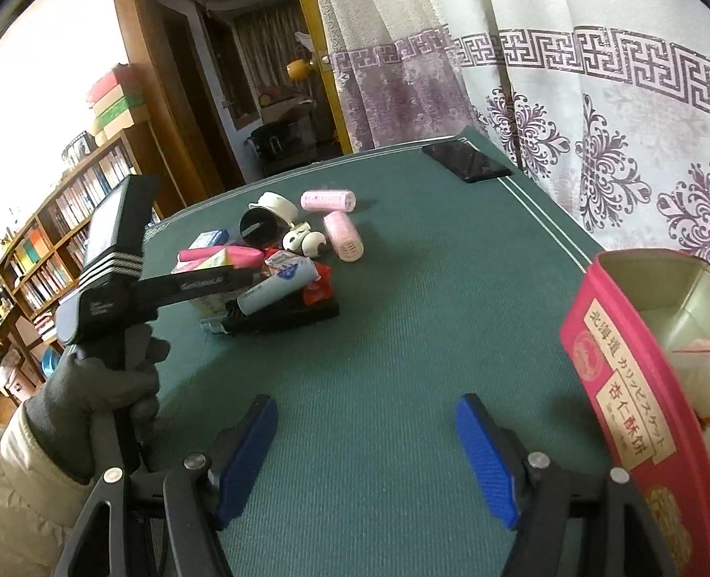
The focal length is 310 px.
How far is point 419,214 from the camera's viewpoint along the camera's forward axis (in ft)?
1.119

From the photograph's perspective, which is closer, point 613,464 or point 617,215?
point 613,464

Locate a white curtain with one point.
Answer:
(623,102)

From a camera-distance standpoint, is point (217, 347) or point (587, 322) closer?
point (587, 322)

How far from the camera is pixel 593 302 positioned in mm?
131

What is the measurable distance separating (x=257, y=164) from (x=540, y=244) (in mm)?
3096

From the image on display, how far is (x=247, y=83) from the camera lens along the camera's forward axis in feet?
8.935

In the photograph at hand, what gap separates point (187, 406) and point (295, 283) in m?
0.135

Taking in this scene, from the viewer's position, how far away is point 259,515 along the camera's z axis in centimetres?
13.7

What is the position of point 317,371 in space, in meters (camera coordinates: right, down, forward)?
(-0.027, 0.058, 0.210)

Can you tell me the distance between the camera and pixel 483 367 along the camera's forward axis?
18.1 centimetres

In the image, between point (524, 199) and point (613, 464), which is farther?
point (524, 199)

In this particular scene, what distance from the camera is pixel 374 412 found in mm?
176

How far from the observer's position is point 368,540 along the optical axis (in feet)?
0.387

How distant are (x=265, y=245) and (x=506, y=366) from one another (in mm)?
264

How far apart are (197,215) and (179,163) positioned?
107.8 cm

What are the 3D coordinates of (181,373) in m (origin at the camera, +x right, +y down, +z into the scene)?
(-0.158, 0.073, 0.240)

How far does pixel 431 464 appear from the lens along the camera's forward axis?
0.143m
